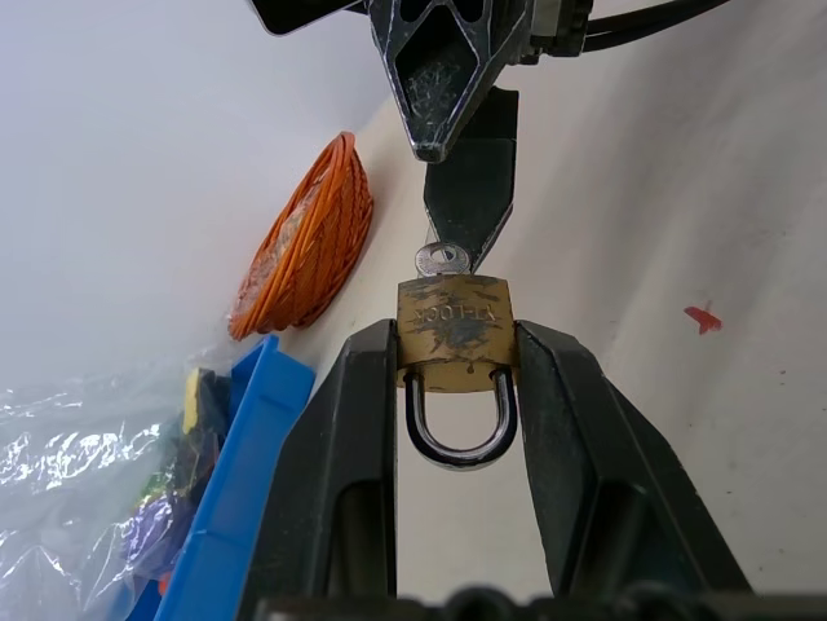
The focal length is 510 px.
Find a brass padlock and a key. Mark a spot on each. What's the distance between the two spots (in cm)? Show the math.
Brass padlock: pixel (456, 333), depth ~ 9.3 cm
Key: pixel (439, 258), depth ~ 11.3 cm
Gap in the image plane ~ 1.6 cm
Depth gap = 11.3 - 9.3 = 2.0 cm
Distance = sqrt(gap in the image plane**2 + depth gap**2) = sqrt(1.6**2 + 2.0**2) = 2.6 cm
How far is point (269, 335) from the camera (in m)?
0.462
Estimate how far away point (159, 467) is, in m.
0.458
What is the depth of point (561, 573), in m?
0.069
